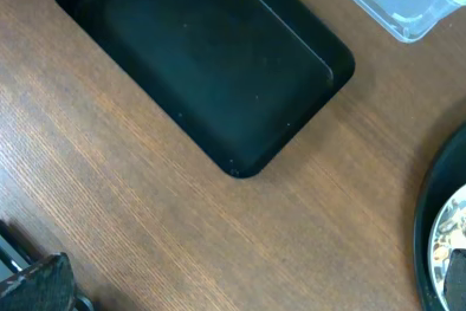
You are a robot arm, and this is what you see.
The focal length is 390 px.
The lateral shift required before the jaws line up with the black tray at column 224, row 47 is forty-four millimetres to the left.
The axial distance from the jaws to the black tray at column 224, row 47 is three hundred fifty-six millimetres.
